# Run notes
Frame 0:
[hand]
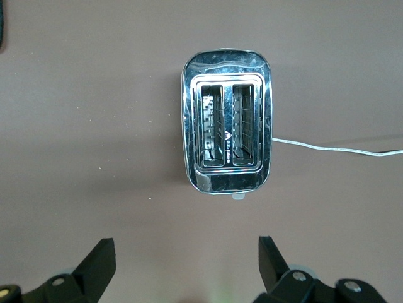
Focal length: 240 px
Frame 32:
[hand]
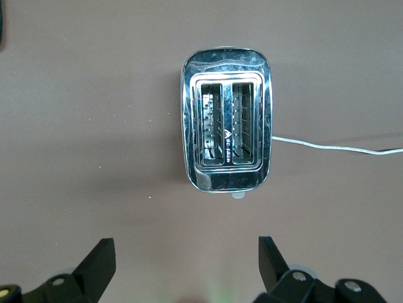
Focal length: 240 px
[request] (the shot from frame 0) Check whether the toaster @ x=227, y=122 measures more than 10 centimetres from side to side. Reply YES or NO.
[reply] YES.
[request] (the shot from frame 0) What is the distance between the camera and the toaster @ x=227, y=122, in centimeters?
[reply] ~41.2 centimetres.
